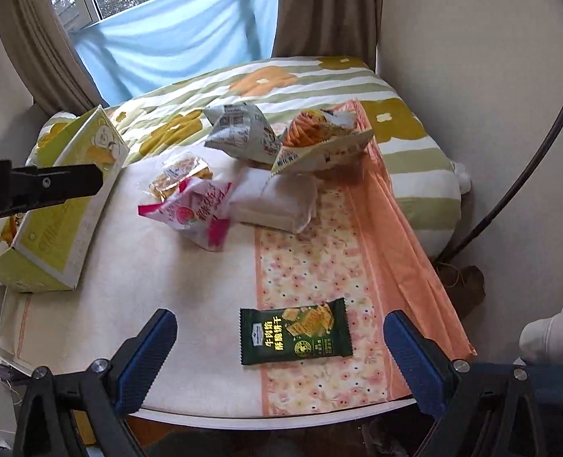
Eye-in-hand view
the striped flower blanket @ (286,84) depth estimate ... 0.869 metres.
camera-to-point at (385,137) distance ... 0.596 metres.
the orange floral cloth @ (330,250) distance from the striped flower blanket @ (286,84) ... 0.860 metres.
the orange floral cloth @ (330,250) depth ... 0.249 metres.
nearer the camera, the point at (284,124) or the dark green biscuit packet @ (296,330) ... The dark green biscuit packet @ (296,330).
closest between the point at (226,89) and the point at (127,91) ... The point at (226,89).
